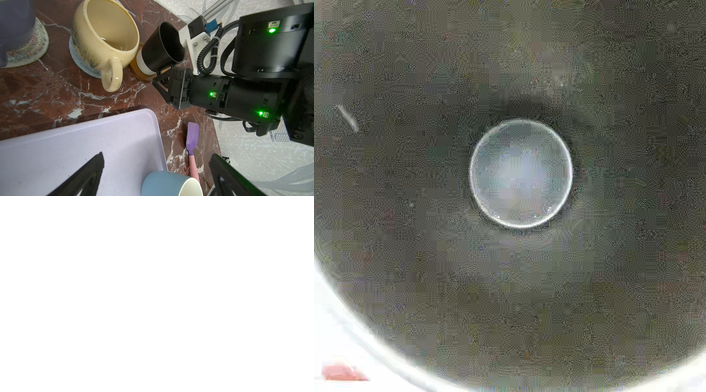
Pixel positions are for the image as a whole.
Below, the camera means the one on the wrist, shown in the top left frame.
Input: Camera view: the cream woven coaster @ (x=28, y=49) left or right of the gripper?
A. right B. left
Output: B. left
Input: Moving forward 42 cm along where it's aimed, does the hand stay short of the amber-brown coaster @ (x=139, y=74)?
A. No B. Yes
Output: A. No
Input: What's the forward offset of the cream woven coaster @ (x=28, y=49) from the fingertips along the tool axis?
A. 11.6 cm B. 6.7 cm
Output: A. 11.6 cm
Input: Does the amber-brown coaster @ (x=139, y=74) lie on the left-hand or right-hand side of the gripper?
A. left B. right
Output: A. left
